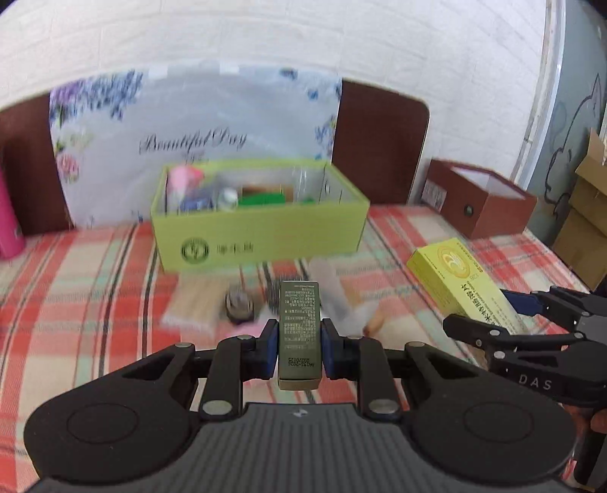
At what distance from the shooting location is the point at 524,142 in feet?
2.11

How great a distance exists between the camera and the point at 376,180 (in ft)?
1.80

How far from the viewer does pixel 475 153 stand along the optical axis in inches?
24.37

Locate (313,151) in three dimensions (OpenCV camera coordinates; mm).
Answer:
(24, -185, 468)

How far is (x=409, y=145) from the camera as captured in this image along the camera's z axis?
0.52m

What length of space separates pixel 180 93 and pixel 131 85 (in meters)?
0.08

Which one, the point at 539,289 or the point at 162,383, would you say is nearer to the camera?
the point at 162,383

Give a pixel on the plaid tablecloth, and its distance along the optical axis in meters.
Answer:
(76, 288), 0.289 meters

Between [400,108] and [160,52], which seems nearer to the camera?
[160,52]

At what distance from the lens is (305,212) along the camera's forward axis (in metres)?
0.34

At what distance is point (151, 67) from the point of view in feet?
1.00

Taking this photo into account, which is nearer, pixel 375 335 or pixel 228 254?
pixel 375 335

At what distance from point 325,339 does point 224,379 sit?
5.7 cm

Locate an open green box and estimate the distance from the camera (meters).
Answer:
(262, 235), 0.349 meters

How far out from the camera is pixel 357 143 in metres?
0.48

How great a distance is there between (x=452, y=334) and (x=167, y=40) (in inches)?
19.83

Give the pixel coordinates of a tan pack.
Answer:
(193, 303)

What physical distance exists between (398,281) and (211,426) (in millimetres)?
380

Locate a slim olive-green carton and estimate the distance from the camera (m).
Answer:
(299, 322), 0.136 m

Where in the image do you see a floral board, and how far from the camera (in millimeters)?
[197,132], 386 millimeters

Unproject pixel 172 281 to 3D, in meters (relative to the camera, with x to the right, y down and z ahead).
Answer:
(-0.161, 0.031, 0.332)

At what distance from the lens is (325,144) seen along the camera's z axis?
468 millimetres
